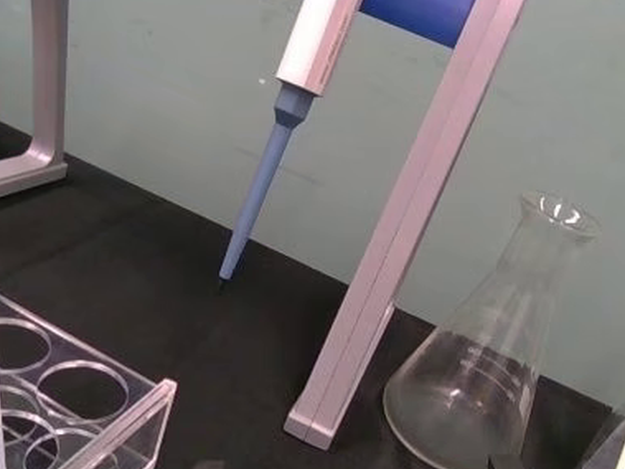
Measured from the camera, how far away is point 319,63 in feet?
0.970

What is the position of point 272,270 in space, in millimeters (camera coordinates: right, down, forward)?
(-30, 27, 490)

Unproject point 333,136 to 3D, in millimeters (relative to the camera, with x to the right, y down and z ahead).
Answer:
(24, -111, 743)

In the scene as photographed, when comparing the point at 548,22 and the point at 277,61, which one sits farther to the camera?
the point at 277,61

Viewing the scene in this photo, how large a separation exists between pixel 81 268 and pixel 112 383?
0.110m

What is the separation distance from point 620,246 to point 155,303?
497mm

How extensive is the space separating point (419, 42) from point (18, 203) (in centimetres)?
42.7

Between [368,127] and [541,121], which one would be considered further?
[368,127]

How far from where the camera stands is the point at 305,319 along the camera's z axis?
44.3cm

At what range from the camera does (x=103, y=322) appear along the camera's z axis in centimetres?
37.1

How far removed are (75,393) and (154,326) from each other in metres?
0.076

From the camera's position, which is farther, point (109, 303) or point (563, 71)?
point (563, 71)

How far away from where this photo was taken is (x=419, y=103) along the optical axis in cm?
69.9

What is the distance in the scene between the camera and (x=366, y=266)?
0.320m

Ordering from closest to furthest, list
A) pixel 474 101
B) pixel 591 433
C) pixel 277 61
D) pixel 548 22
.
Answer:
pixel 474 101 → pixel 591 433 → pixel 548 22 → pixel 277 61

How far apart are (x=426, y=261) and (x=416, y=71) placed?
212 mm

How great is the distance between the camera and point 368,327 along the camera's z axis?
32.3cm

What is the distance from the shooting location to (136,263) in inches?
17.27

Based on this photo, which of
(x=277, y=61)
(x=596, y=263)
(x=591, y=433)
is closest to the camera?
(x=591, y=433)

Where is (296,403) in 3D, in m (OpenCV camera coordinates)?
(-0.009, 0.088, 0.336)

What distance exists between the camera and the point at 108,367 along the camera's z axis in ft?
0.781

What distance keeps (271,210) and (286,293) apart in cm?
34.2

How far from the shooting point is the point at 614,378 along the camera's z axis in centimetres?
71.2
